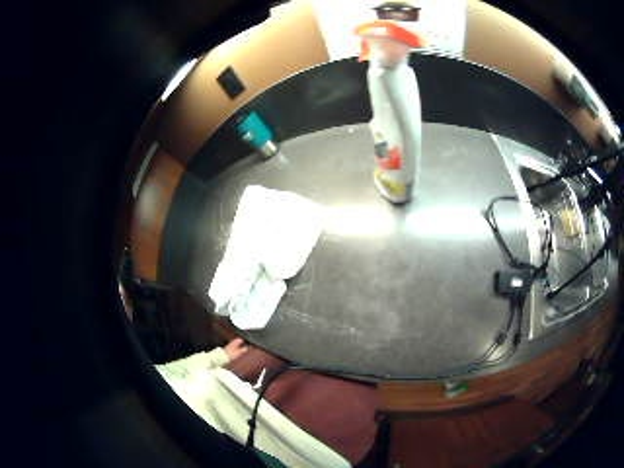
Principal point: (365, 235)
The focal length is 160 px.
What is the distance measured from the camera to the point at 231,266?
1.025 ft

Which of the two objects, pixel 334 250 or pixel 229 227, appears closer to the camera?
pixel 334 250

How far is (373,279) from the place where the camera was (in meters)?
0.259

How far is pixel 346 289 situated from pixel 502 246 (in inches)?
11.86

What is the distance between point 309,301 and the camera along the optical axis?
26.7cm

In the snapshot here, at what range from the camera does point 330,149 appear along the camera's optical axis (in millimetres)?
370

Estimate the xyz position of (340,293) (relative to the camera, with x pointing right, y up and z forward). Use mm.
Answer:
(-44, -99, 262)

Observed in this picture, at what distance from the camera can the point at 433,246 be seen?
0.840 feet

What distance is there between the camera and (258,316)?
0.272 metres

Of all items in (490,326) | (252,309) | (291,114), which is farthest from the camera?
(291,114)

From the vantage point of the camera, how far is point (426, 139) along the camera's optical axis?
330 mm

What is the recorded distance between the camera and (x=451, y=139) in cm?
31.9

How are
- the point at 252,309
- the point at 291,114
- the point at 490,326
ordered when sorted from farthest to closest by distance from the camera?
the point at 291,114 → the point at 252,309 → the point at 490,326

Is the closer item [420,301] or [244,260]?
[420,301]

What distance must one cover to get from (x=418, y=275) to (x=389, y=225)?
0.332 ft

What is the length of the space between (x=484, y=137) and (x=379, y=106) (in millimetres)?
393

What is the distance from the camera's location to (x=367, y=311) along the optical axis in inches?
9.64

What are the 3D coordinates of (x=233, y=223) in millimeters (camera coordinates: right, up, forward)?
(-397, 38, 368)

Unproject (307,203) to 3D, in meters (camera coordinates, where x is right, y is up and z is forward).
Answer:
(-0.125, 0.069, 0.323)

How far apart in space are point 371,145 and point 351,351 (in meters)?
0.439

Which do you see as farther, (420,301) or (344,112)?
(344,112)

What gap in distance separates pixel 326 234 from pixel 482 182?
13.65 inches

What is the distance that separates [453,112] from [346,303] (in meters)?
0.524
